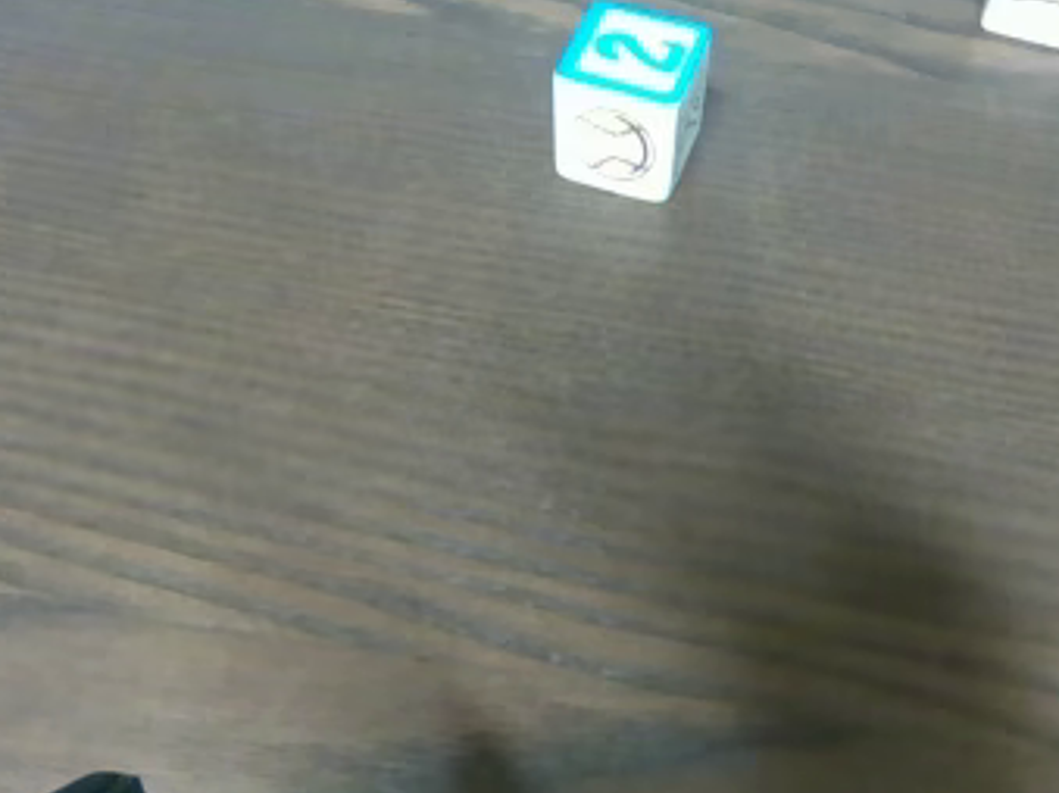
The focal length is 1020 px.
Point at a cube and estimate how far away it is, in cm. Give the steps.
Position in the image: (629, 76)
Edge pixels: (606, 188), (648, 11)
Size in the image = √((648 - 606)² + (188 - 11)²) = 182 px
Physical size ≈ 4.0 cm
Distance = focal length × physical size / size in the image = 1020 × 4.0 / 182 = 22.4 cm
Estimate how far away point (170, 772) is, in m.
0.178
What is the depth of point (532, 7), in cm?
28.1
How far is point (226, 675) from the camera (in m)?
0.187
